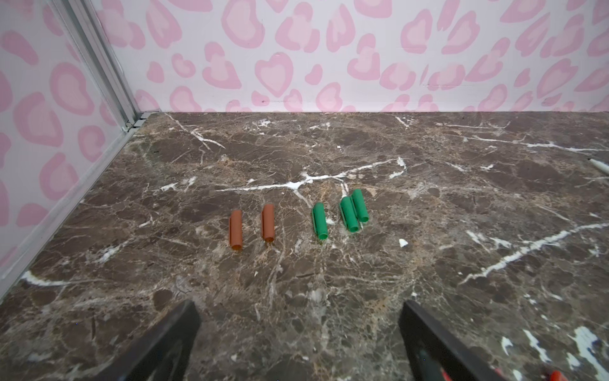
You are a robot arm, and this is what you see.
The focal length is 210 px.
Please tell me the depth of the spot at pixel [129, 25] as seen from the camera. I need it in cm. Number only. 35.0
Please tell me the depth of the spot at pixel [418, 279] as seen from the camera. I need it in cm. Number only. 20.4
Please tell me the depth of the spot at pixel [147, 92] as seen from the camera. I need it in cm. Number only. 41.9
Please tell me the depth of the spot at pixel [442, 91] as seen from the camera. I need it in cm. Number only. 46.4
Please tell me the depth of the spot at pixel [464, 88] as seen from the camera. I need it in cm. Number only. 46.3
